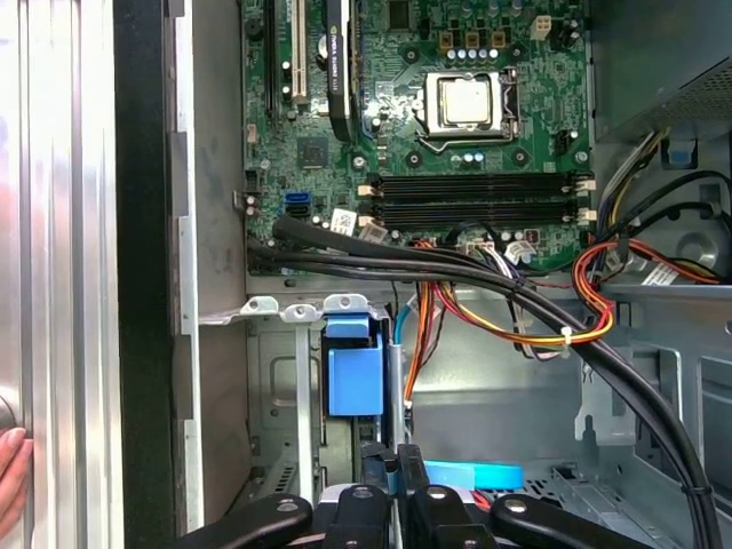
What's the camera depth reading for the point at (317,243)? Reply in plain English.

Estimated at 25.3 cm.

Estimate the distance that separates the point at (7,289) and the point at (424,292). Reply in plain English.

Close to 31.5 cm.

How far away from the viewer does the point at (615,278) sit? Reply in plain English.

Roughly 30.7 cm.

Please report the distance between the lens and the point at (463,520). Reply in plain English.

Estimated at 10.0 cm.

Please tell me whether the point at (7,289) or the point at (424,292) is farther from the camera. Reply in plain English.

Farther: the point at (7,289)

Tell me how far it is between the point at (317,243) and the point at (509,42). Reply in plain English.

Roughly 20.8 cm.

